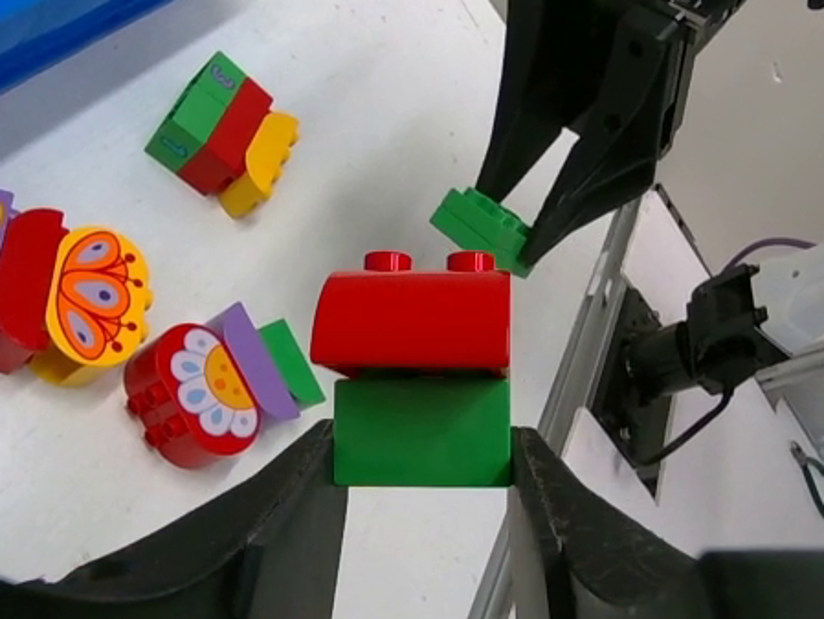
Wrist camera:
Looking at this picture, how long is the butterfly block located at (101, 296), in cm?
approximately 6.6 cm

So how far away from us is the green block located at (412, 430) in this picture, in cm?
approximately 12.8 cm

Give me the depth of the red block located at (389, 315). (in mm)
approximately 114 mm

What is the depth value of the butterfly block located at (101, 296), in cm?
approximately 29.8 cm

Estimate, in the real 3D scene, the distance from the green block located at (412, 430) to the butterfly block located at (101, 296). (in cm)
approximately 22.3 cm

